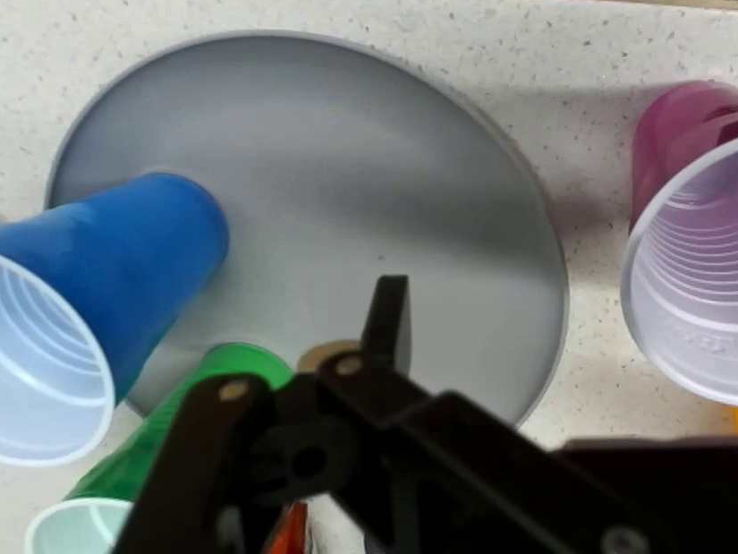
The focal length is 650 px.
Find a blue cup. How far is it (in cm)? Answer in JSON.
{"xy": [113, 257], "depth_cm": 24.0}
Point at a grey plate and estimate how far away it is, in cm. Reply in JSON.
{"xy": [368, 181], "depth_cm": 31.0}
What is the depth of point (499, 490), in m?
0.08
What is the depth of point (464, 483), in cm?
8.1
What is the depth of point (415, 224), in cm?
31.7
